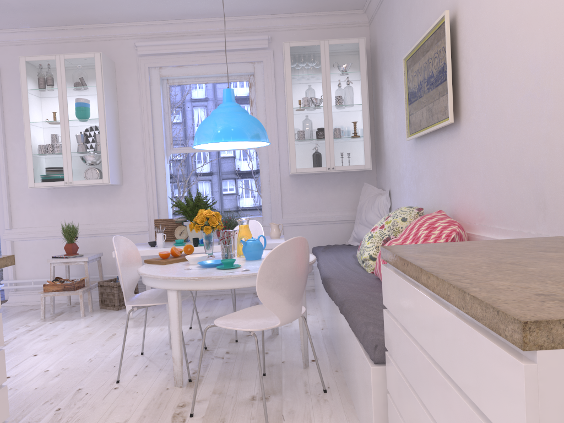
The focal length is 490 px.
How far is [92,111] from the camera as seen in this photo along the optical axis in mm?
4848

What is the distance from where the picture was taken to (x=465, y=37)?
2.64 meters

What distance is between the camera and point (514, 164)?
2.17 m

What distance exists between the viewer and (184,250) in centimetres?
344

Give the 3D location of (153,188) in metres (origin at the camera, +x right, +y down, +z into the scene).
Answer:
(-1.38, -0.25, 5.27)

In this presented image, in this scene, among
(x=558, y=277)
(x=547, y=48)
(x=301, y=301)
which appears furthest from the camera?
(x=301, y=301)

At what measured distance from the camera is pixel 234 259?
286 cm

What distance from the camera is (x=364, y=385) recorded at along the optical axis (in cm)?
199

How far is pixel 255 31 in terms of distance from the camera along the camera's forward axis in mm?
5210

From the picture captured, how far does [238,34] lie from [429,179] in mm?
2872

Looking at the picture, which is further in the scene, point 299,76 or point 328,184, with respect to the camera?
point 328,184

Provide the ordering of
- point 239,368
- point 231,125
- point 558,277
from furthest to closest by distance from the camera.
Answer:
point 231,125, point 239,368, point 558,277

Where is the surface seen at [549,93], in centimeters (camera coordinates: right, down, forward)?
(102, -45, 186)

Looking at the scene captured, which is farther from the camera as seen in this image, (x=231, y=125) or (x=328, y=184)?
(x=328, y=184)

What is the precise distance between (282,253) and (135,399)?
118 cm

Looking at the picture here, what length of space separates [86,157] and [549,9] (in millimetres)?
4239

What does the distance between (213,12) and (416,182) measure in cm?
280

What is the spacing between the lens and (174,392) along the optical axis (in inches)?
105

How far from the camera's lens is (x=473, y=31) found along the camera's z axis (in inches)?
99.6

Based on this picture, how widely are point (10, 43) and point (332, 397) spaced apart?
4.98m

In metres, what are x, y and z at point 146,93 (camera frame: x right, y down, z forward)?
(-1.45, -1.26, 5.24)

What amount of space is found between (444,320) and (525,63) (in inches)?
56.3

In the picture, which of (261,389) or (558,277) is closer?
(558,277)
